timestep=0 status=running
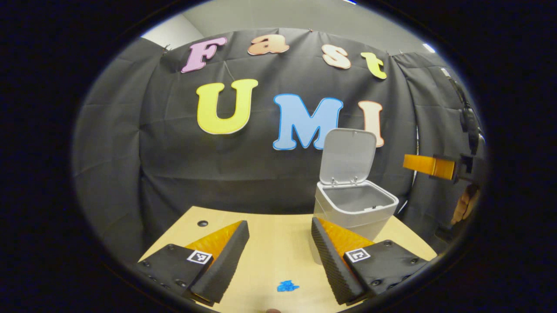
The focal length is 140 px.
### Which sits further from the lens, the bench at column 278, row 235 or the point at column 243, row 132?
the point at column 243, row 132

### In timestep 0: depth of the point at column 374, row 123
about 25.3 in

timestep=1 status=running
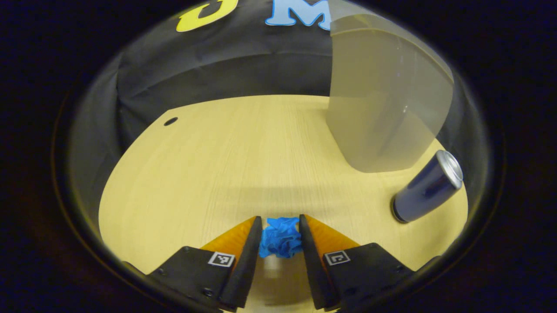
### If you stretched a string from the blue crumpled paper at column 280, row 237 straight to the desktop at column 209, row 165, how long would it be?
about 7.1 in

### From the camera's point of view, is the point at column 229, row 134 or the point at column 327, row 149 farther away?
the point at column 229, row 134

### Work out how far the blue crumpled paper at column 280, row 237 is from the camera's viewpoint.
about 4.8 in

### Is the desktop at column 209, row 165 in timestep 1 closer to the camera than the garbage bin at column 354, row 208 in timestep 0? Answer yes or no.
yes

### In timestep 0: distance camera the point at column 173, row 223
about 28.4 in

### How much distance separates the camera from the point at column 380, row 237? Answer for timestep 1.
about 4.8 in

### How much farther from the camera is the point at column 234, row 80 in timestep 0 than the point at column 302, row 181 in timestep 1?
16.1 in

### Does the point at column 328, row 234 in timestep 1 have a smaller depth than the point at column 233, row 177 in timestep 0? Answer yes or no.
yes

